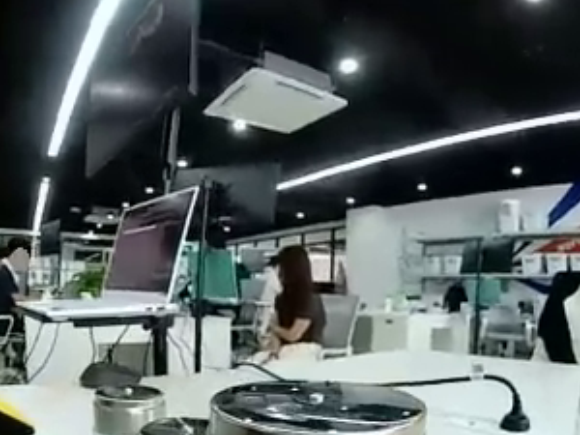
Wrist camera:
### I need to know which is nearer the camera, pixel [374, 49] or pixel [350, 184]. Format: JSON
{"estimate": "pixel [374, 49]"}

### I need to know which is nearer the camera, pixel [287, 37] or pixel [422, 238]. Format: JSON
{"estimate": "pixel [287, 37]"}

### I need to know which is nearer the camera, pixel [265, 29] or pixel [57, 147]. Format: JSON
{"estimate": "pixel [265, 29]"}

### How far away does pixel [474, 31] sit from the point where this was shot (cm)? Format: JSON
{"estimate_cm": 277}

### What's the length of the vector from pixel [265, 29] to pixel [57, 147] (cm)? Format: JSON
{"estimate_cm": 287}

